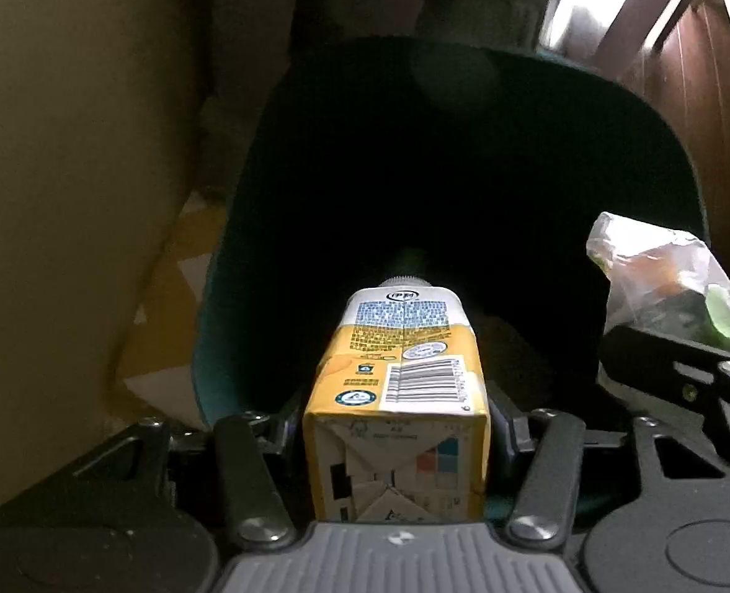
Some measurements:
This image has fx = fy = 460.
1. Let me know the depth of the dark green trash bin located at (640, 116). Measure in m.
It's roughly 0.207 meters from the lens.
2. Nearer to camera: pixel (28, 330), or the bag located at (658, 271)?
The bag located at (658, 271) is the nearer one.
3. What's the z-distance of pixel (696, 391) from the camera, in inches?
Maybe 3.7 inches.
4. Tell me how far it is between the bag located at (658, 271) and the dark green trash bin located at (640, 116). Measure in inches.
5.2 inches
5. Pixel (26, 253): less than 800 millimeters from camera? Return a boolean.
True
